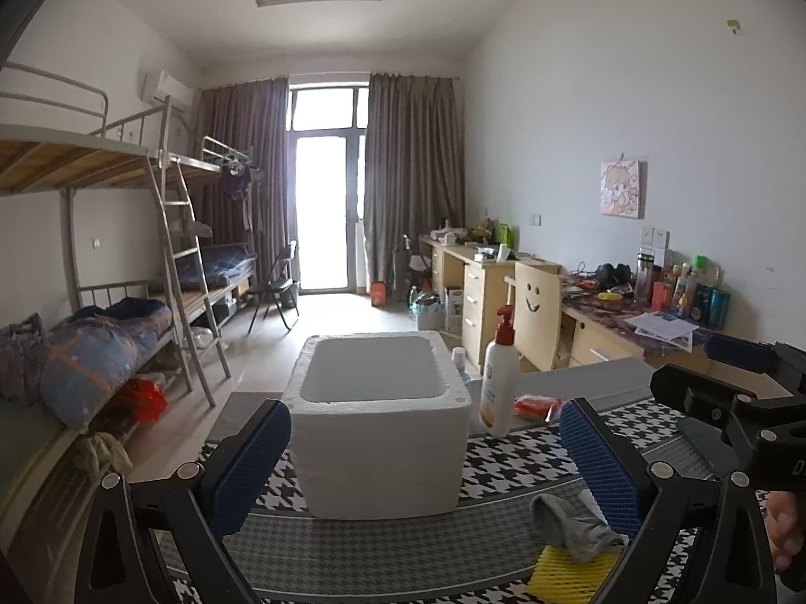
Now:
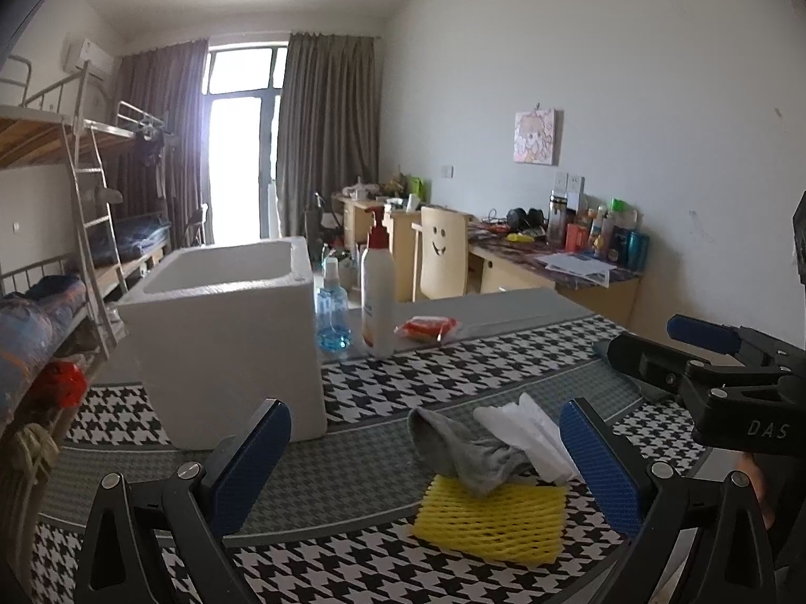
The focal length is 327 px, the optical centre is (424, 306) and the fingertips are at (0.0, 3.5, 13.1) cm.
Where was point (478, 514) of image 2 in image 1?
[577, 577]
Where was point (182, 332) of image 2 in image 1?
[347, 439]
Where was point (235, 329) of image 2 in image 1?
[398, 440]
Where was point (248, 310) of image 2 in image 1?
[413, 426]
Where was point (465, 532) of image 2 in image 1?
[566, 590]
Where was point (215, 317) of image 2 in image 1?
[381, 431]
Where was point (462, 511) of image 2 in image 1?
[565, 574]
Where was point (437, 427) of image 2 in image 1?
[555, 511]
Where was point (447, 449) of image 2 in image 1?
[561, 528]
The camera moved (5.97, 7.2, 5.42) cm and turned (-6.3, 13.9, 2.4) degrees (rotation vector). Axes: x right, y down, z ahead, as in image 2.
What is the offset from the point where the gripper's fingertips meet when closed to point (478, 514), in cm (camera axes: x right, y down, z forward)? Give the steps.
In image 1: (577, 577)
Lens distortion: too large to triangulate
Depth by eye ≈ 21.1 cm
Right of the camera ≈ 4.1 cm
Down from the camera ≈ 16.0 cm
From the fingertips = (right, down, depth) - fingertips = (4.1, 16.0, 21.1) - (0.0, 3.5, 13.1) = (4.1, 12.5, 8.0) cm
Would the fingertips close on that exact spot? no
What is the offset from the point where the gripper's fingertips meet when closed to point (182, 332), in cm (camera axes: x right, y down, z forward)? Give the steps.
In image 1: (347, 439)
Lens distortion: too large to triangulate
Depth by eye ≈ 19.9 cm
Right of the camera ≈ -18.5 cm
Down from the camera ≈ 2.0 cm
From the fingertips = (right, down, depth) - fingertips = (-18.5, 2.0, 19.9) - (0.0, 3.5, 13.1) = (-18.5, -1.5, 6.8) cm
Would the fingertips close on that exact spot? no
